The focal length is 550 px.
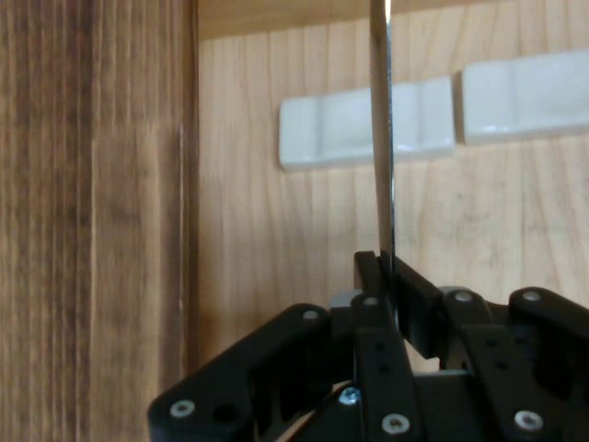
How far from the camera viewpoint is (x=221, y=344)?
0.366 metres

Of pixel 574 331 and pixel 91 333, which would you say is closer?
pixel 574 331

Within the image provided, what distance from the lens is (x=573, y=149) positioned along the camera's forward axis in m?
0.314

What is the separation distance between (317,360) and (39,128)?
8.29 inches

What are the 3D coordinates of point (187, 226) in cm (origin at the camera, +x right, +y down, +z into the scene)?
(-5.0, 0.3, 26.0)

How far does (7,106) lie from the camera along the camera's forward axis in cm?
28.7

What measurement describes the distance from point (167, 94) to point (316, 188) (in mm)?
121

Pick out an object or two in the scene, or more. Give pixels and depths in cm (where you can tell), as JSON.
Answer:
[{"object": "knife", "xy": [382, 139]}, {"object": "white rests", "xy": [364, 124], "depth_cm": 32.7}]

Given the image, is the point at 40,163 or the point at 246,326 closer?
the point at 40,163

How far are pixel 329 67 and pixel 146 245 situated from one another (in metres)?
0.170

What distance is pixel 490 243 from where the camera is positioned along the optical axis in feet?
1.063

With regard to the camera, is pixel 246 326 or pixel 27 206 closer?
pixel 27 206

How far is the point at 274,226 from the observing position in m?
0.358

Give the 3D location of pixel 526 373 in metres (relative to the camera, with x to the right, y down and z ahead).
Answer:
(0.043, 0.029, 0.105)

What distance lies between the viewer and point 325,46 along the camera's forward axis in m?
0.356

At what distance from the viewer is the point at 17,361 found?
0.279 metres

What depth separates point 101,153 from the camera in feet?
0.888

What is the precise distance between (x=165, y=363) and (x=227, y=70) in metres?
0.203
